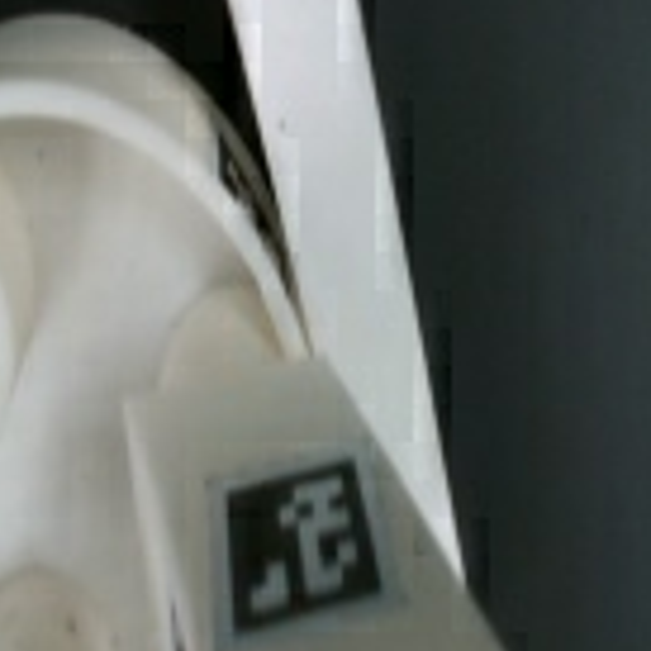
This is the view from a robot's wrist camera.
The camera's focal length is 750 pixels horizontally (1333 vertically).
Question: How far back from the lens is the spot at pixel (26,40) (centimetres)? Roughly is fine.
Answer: The camera sees the spot at pixel (26,40) at a depth of 14 centimeters.

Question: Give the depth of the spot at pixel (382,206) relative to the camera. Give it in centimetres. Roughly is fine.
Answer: In this image, the depth of the spot at pixel (382,206) is roughly 14 centimeters.

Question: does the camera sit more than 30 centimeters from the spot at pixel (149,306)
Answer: no

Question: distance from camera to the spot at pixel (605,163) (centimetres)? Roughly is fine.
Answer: In this image, the depth of the spot at pixel (605,163) is roughly 18 centimeters.

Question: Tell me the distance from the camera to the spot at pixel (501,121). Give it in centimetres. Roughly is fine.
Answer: The range from the camera to the spot at pixel (501,121) is 17 centimeters.

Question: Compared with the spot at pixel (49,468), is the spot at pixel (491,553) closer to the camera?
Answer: no

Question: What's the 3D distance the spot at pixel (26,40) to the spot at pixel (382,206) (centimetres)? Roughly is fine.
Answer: Straight-line distance, the spot at pixel (26,40) to the spot at pixel (382,206): 7 centimeters.

